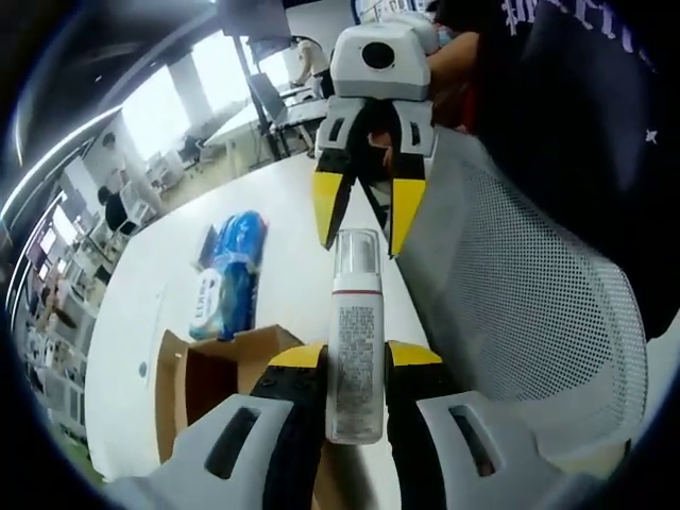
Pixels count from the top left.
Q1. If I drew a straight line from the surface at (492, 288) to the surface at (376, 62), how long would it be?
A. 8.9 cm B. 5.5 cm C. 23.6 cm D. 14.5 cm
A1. C.

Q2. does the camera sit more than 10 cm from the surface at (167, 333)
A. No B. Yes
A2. B.

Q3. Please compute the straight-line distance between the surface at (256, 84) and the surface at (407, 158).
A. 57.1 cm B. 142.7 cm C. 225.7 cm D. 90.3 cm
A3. D.

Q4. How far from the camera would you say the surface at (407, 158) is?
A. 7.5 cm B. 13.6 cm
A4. B.

